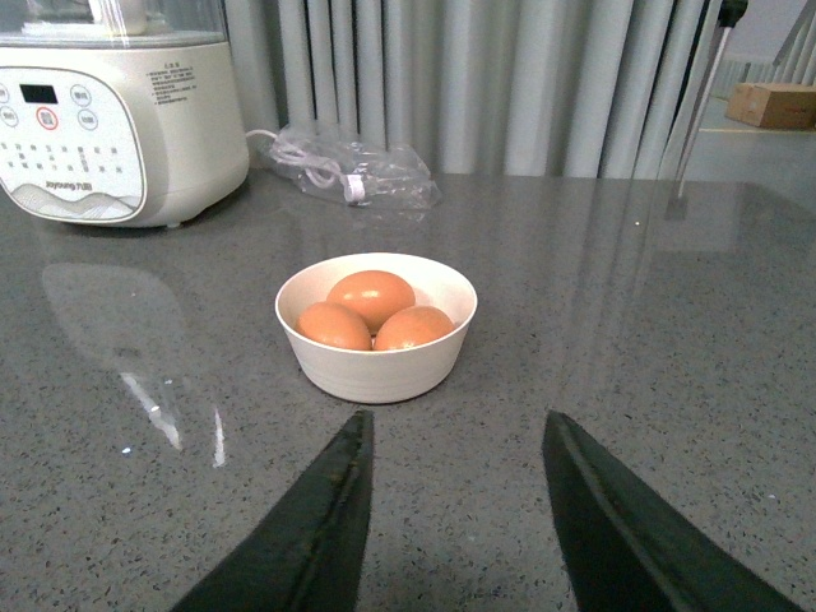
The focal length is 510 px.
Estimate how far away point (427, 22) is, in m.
0.639
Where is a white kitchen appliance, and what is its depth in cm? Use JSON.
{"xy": [123, 128], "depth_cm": 43.2}
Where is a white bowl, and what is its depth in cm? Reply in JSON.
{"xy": [378, 376], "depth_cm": 27.0}
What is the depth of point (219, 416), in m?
0.284
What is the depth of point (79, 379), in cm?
31.1
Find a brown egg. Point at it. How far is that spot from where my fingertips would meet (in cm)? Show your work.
Where the fingertips would meet: pixel (448, 426), depth ≈ 10.0 cm
Brown egg: pixel (329, 324), depth ≈ 28.5 cm
Ahead = object depth - fingertip depth = 28.5 - 10.0 = 18.5 cm
Right of the fingertips ≈ -5.2 cm
Down from the fingertips ≈ -1.6 cm
Straight-line distance = √(ahead² + right² + down²) = √(18.5² + (-5.2)² + (-1.6)²) = 19.3 cm
